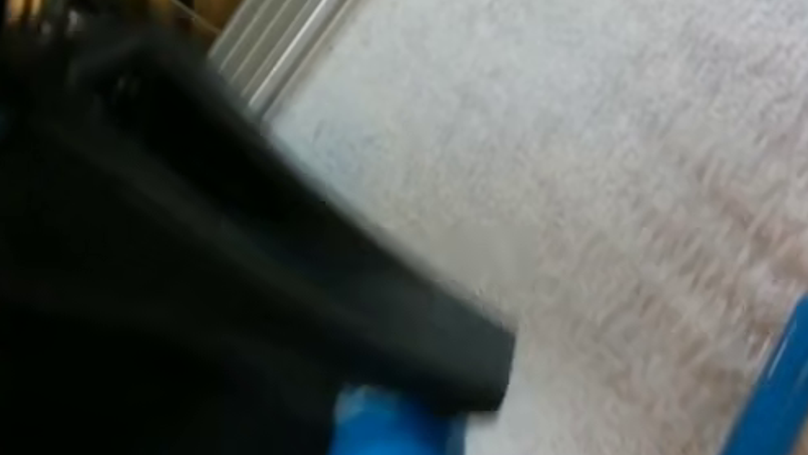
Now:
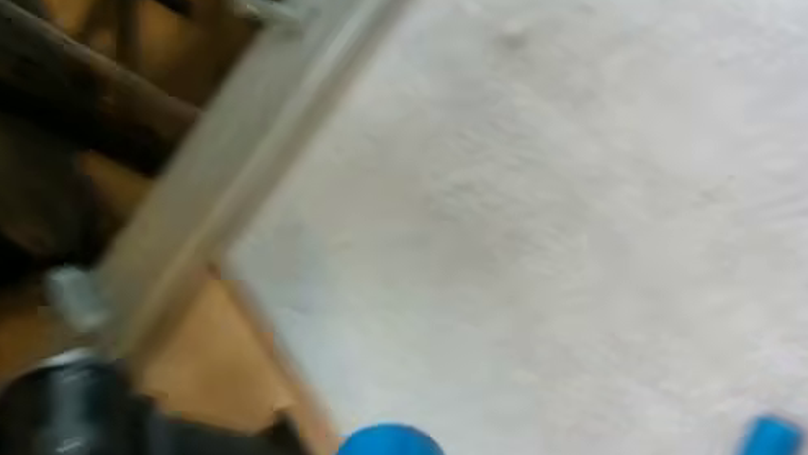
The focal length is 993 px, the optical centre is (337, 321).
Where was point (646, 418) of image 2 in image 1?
[685, 310]
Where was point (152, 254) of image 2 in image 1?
hidden
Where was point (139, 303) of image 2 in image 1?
hidden
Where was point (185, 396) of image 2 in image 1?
hidden
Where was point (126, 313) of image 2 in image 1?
hidden
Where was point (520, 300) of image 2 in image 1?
[555, 191]
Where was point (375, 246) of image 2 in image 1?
[404, 143]
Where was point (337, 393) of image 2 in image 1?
hidden
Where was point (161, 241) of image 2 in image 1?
hidden
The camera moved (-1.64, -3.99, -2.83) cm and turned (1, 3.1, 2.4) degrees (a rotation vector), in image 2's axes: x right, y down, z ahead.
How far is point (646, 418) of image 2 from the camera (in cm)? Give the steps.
Same point in image 1: (685, 310)
Lens distortion: small
Corrected for the turn = (685, 310) rotated by (-1, -3.1, -2.4) degrees = (625, 314)
Shift in y = 314 - 418 = -104 px
Pixels from centre = 314 - 321 = -7 px
Depth = (focal length · move down - pixels from centre · move ahead) / shift = (993 · (-3.99) - (-7) · (-2.83)) / (-104) = (-3962.07 - 19.81) / (-104) = -3981.88 / (-104) = 38.3 cm
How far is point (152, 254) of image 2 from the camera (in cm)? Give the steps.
Same point in image 1: hidden, so can't triangulate
Estimated depth ≈ 64.6 cm
